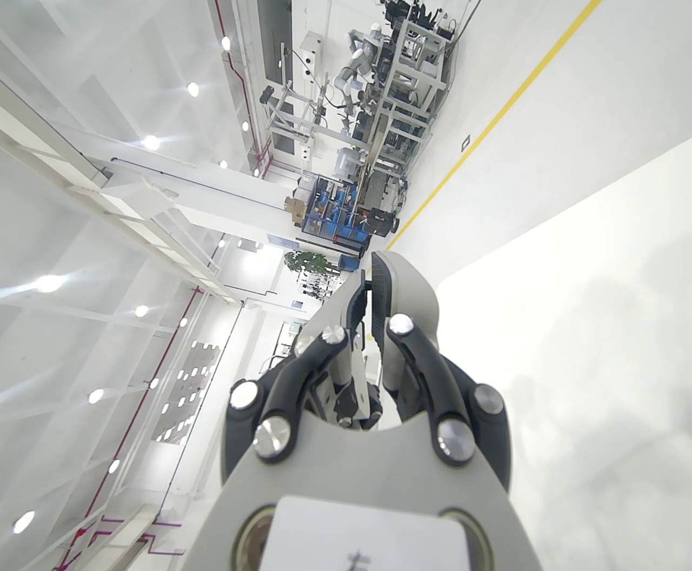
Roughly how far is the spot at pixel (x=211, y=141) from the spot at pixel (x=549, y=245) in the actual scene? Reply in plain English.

The spot at pixel (x=549, y=245) lies at a distance from the spot at pixel (x=211, y=141) of about 7.74 m.

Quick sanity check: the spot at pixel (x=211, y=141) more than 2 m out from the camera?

yes

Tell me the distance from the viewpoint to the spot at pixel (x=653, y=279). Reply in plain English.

The spot at pixel (x=653, y=279) has a depth from the camera of 0.24 m.

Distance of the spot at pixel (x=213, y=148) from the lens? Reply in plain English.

Along the camera's viewing axis, the spot at pixel (x=213, y=148) is 6.19 m out.

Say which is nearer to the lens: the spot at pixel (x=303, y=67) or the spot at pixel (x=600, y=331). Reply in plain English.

The spot at pixel (x=303, y=67) and the spot at pixel (x=600, y=331) differ in depth, and the closer of them is the spot at pixel (x=600, y=331).

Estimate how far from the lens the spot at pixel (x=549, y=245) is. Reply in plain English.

The z-distance from the camera to the spot at pixel (x=549, y=245) is 0.37 m.

